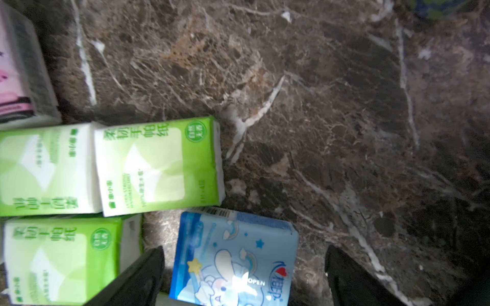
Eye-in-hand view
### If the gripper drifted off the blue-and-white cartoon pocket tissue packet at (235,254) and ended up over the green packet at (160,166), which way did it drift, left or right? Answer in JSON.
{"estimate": "left"}

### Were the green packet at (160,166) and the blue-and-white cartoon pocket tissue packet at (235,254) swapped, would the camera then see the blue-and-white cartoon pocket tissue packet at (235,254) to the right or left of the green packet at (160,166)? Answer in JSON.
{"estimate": "left"}

